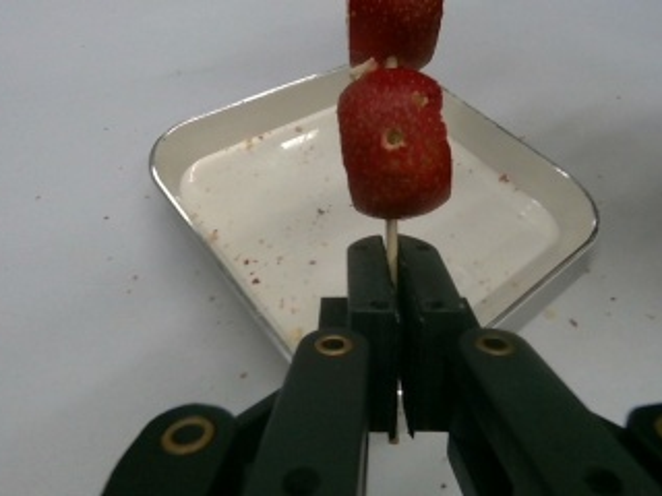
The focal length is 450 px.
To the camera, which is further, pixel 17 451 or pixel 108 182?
pixel 108 182

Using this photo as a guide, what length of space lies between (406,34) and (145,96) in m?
0.200

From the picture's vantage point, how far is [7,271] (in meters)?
0.169

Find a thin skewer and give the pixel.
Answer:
(392, 242)

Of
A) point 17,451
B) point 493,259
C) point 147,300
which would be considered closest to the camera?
point 17,451

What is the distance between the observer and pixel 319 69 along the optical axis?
0.270 meters

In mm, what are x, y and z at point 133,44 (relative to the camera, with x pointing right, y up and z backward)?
(-118, 122, -271)

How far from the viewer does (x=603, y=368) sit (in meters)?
0.161

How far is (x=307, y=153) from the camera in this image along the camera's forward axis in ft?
0.712

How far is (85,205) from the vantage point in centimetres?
19.1

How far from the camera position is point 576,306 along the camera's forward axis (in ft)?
0.582

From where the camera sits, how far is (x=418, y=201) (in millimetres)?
76

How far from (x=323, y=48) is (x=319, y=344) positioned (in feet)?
0.846

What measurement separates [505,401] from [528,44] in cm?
32.9

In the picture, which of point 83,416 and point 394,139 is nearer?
point 394,139

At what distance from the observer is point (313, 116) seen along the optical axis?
0.773ft

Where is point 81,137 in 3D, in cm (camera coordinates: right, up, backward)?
(-12.0, 5.3, -21.8)

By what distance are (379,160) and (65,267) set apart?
0.486 feet
